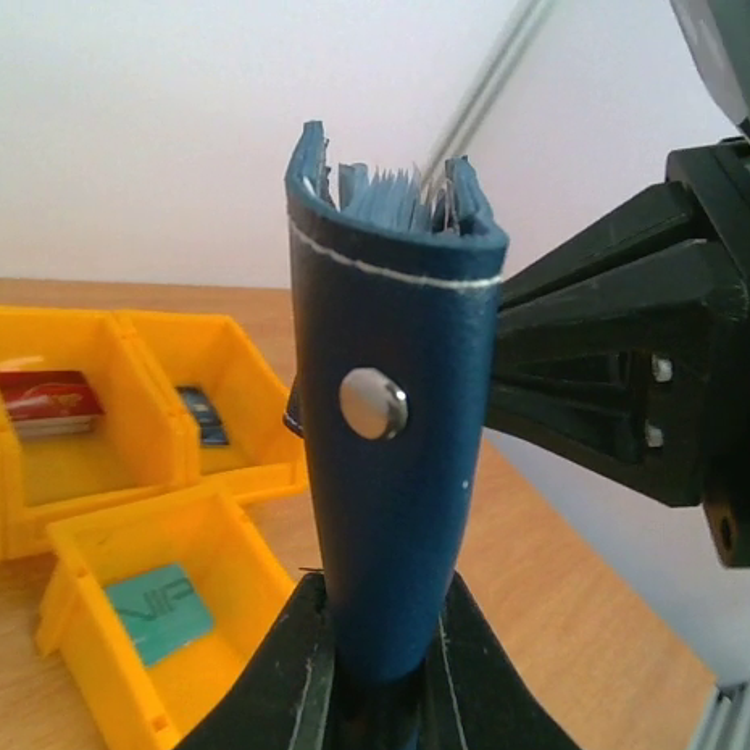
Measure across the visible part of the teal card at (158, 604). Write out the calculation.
Physical size: about 5.6 cm
Edges: (142, 575), (182, 647)
Size in the image = sqrt((182 - 142)^2 + (647 - 575)^2) = 82 px
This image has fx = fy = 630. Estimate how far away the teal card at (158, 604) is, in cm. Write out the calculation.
Depth = focal length * physical size / size in the image = 630 * 5.6 / 82 = 43.0 cm
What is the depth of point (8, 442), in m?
0.36
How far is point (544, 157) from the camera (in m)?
0.82
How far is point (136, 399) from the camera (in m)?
0.47
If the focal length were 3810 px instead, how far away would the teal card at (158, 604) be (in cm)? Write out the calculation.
Depth = focal length * physical size / size in the image = 3810 * 5.6 / 82 = 260.2 cm
